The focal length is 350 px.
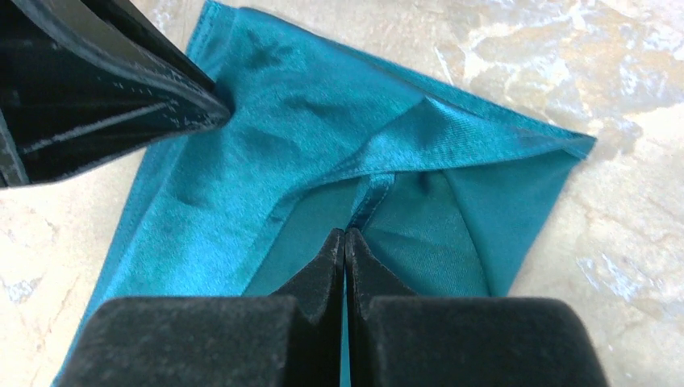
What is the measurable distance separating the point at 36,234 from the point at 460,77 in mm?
245

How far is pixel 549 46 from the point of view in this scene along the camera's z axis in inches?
5.55

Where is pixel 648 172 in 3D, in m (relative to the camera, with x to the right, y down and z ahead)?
(0.117, -0.010, 0.135)

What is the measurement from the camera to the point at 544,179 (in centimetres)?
14.0

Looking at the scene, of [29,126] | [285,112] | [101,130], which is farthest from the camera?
[285,112]

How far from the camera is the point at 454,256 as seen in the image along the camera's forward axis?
14.8cm

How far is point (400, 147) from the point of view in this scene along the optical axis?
138 millimetres

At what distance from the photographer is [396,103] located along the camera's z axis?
0.145 metres

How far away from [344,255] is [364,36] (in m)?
0.102

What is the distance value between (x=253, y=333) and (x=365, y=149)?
0.400 feet

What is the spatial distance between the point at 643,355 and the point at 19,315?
0.319m

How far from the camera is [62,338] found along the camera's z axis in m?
0.199

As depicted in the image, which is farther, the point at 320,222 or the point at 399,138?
the point at 320,222

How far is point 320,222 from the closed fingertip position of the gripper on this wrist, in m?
0.016

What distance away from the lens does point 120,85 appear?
0.378ft

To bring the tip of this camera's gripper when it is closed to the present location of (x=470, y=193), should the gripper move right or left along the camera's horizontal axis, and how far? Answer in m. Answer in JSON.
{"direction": "right", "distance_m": 0.051}

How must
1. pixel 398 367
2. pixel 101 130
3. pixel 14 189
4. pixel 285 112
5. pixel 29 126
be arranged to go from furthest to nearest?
pixel 14 189 → pixel 285 112 → pixel 101 130 → pixel 29 126 → pixel 398 367

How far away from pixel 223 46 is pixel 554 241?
0.171 m

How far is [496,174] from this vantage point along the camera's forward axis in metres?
0.141

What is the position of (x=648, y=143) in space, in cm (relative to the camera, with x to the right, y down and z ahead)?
(11.7, -2.2, 13.5)

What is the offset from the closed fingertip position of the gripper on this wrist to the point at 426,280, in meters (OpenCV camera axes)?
(0.035, 0.019, 0.000)

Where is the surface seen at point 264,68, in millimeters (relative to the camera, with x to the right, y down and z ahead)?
(-39, -60, 160)

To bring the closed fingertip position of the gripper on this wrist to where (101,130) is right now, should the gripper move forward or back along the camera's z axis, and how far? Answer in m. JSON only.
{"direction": "back", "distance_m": 0.020}

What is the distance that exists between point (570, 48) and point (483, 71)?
0.112 feet

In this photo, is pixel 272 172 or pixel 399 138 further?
pixel 272 172

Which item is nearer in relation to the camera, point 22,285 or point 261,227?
point 261,227

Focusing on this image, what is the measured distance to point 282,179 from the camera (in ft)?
0.534
